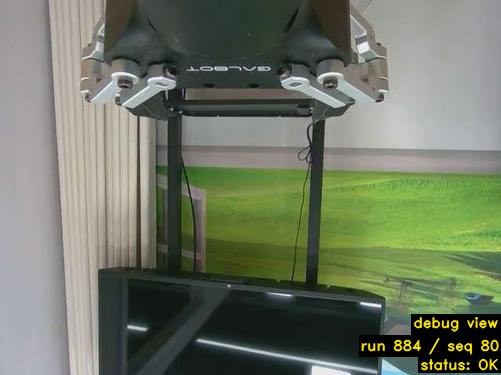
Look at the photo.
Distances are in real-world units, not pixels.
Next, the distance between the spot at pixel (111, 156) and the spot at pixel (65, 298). It comes to 62.7 centimetres.
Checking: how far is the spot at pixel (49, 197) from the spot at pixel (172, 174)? Close to 49.3 centimetres.
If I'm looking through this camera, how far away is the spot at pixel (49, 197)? I'd say 115.7 centimetres.
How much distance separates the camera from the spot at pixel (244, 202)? Looks like 121.4 centimetres.
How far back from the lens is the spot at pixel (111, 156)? 113.1 centimetres from the camera.
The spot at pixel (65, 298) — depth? The spot at pixel (65, 298) sits about 123.7 centimetres away.
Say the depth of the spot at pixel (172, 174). About 112.1 centimetres from the camera.
